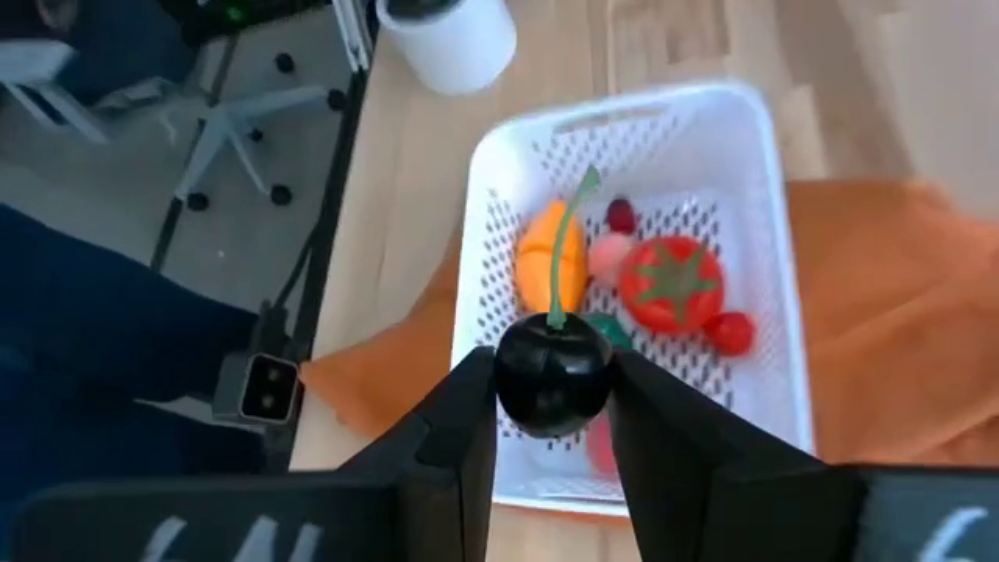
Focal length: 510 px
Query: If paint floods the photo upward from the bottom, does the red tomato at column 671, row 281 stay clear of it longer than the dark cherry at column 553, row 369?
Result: Yes.
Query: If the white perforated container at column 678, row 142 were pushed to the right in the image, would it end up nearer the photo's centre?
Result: No.
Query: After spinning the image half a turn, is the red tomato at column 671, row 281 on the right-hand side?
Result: No.
